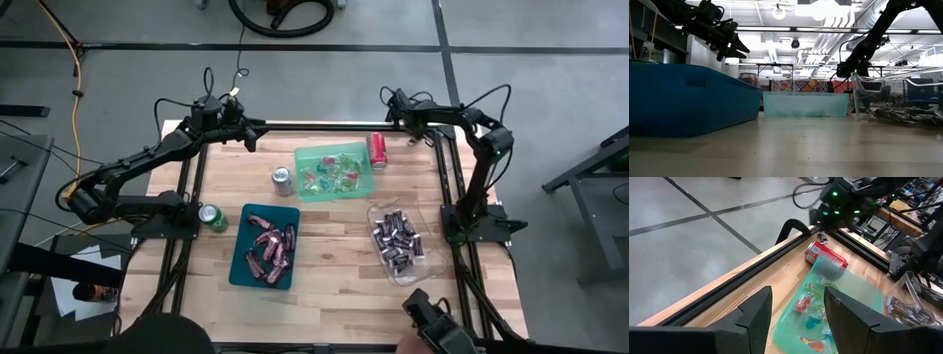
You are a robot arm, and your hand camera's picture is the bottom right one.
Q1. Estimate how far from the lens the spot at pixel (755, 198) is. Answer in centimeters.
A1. 271.8

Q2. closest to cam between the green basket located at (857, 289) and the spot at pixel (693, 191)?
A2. green basket located at (857, 289)

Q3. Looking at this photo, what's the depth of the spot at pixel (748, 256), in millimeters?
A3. 1698

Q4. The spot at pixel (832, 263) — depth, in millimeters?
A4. 457

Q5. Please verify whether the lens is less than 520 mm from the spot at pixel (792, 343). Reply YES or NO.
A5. YES

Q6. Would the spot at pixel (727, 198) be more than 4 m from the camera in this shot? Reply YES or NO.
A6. NO

